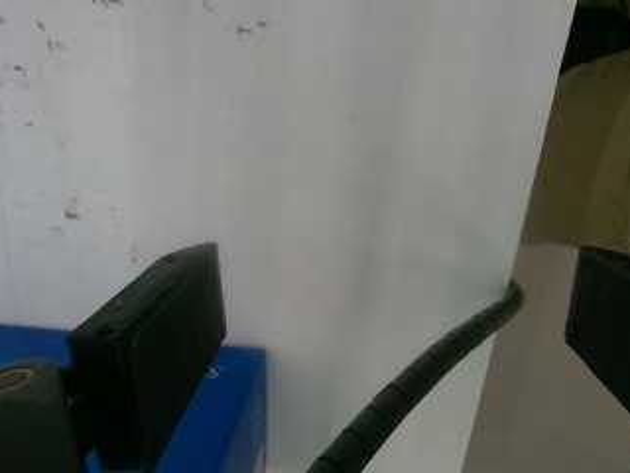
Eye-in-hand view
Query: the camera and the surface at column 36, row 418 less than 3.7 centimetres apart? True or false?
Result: False.
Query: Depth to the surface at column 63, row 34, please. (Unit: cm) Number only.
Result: 23.0
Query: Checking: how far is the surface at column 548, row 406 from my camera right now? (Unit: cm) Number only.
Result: 95.1
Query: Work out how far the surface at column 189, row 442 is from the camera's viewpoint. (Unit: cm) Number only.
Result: 20.3
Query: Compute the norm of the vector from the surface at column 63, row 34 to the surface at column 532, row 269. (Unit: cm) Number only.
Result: 86.6
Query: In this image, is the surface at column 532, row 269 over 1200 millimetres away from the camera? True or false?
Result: False.
